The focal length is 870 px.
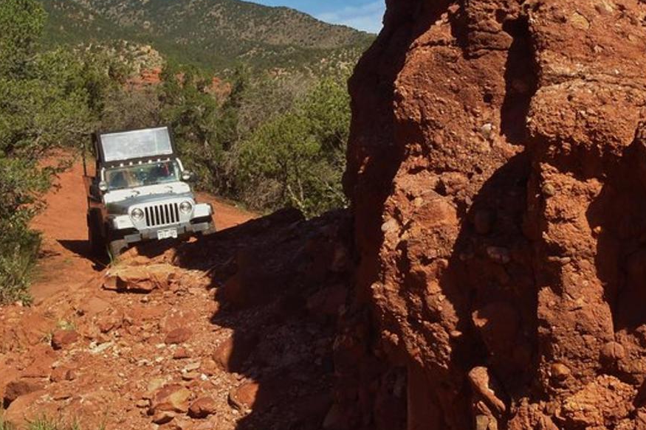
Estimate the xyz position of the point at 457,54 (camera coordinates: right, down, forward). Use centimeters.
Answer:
(73, -87, 473)

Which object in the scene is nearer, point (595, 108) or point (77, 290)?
point (595, 108)

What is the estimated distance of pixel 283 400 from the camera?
642 cm

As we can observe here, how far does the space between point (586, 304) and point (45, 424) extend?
4.61 m

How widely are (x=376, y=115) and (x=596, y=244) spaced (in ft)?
9.93

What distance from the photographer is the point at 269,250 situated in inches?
346

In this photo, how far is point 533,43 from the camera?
14.1 ft

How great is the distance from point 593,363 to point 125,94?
110ft

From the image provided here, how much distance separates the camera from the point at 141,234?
1512 centimetres

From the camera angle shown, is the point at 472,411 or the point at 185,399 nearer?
the point at 472,411

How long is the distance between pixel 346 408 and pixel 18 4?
584 inches

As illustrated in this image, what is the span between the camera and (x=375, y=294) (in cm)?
444

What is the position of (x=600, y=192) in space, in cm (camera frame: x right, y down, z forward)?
(117, -10, 366)

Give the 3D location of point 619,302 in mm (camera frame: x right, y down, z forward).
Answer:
(1260, 370, 3696)

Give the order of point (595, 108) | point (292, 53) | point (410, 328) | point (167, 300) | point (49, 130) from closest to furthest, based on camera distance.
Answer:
1. point (595, 108)
2. point (410, 328)
3. point (167, 300)
4. point (49, 130)
5. point (292, 53)

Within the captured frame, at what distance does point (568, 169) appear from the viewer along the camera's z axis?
12.1 feet

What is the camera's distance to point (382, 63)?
22.1ft

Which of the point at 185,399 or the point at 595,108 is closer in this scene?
the point at 595,108

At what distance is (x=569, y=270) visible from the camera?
3686mm

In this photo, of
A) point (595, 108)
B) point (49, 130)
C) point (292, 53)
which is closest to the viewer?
point (595, 108)

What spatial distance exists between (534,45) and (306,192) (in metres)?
17.2

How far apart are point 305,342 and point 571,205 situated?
147 inches

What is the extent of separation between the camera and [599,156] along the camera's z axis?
3.62m
